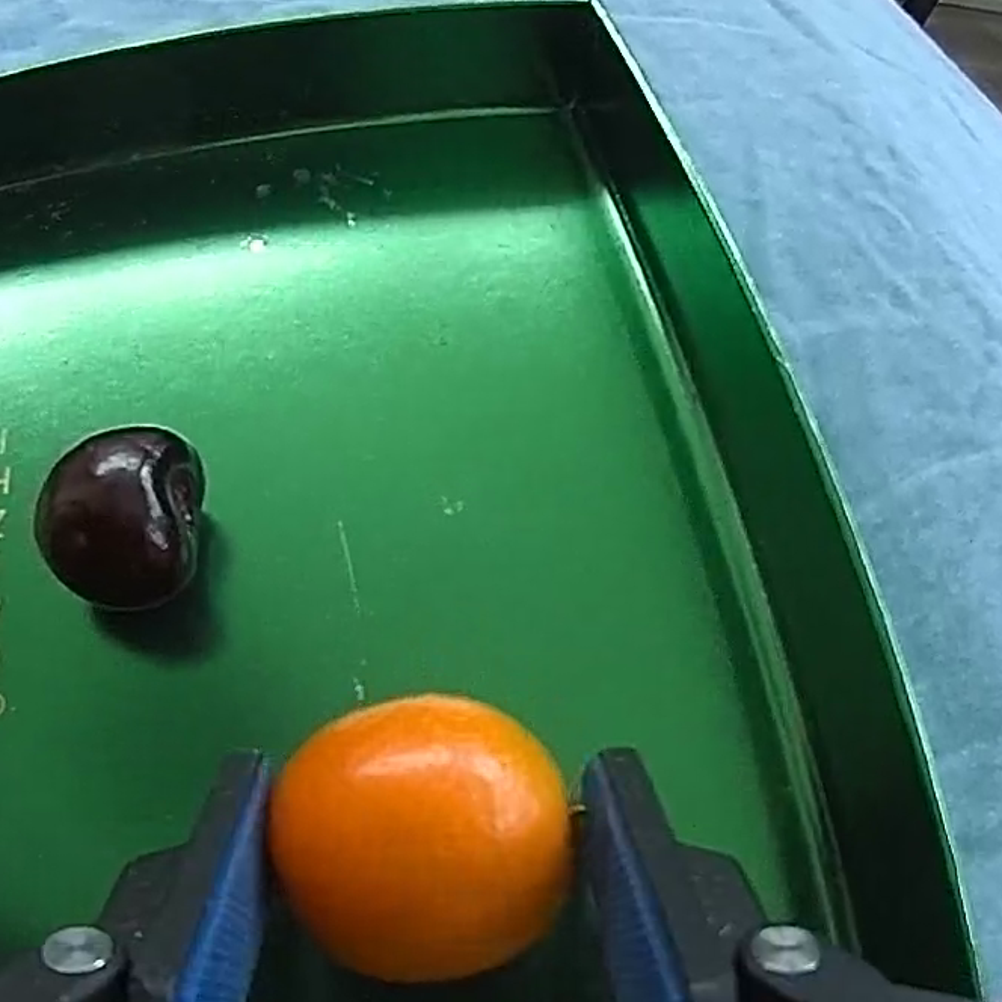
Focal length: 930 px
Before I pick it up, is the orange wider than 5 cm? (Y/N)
N
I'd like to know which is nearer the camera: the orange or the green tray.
Closer: the orange
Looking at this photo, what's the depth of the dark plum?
Its depth is about 13.5 cm.
